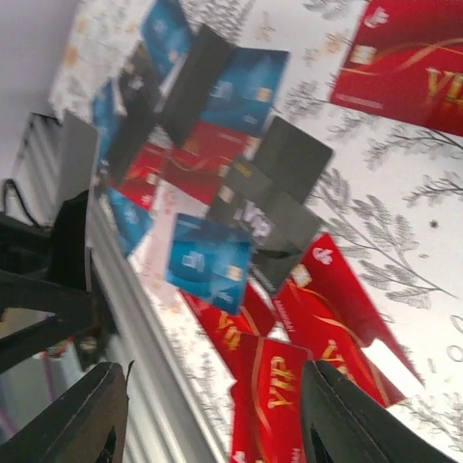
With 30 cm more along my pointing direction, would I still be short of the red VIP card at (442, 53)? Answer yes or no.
no
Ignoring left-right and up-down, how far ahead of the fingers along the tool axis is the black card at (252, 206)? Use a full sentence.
Along the tool axis, the black card at (252, 206) sits beyond the tool tip by 170 mm.
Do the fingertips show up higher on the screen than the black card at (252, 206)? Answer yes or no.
No.
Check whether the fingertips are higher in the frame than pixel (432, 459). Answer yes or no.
Yes.
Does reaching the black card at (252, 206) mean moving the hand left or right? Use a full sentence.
To line up with the black card at (252, 206), the gripper must shift right.
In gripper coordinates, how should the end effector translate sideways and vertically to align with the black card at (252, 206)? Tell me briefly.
You'd move 20 mm to the right and 23 mm down.
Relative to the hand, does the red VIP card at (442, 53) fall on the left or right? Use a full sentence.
Horizontally, the red VIP card at (442, 53) is offset from the gripper to the right.
